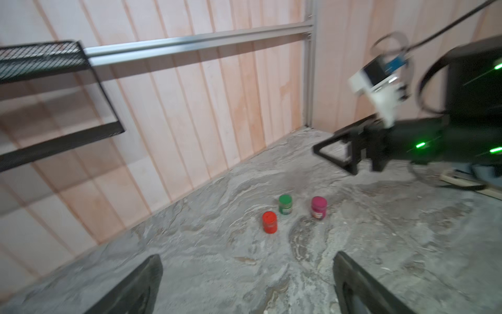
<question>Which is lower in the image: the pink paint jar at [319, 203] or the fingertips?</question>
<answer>The fingertips.</answer>
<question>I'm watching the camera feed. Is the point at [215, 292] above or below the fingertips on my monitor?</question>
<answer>Below.</answer>
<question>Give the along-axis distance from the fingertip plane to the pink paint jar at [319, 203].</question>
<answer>~24.3 centimeters.</answer>
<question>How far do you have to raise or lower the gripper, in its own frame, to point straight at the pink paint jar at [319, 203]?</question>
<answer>16.5 centimeters down.</answer>
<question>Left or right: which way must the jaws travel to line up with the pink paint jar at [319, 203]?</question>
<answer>Right.</answer>
